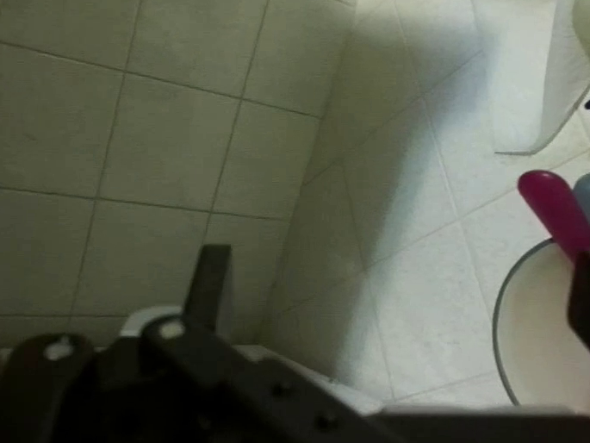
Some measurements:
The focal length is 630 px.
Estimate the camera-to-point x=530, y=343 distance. about 30.8 cm
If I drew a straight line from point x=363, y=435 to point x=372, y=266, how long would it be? about 46.4 cm
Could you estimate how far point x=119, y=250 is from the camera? about 55.2 cm
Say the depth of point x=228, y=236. about 61.0 cm
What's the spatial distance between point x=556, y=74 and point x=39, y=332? about 44.7 cm
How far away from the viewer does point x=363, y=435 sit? about 8.0 cm
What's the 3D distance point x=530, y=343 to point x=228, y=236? about 35.2 cm
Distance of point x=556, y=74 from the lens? about 38.1 cm
